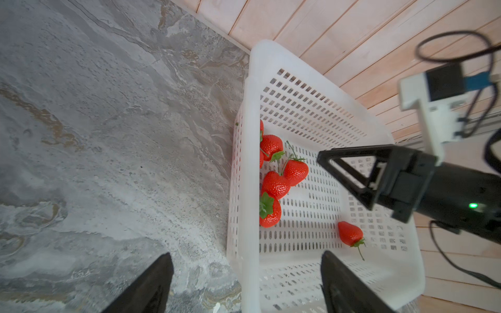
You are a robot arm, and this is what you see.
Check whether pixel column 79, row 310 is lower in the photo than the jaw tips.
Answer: Yes
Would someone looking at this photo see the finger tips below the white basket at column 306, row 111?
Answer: Yes
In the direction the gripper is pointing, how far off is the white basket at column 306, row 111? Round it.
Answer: 22 centimeters
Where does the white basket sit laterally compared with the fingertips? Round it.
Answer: Right 10 centimeters
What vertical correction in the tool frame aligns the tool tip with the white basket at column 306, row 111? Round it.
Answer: Up 3 centimeters
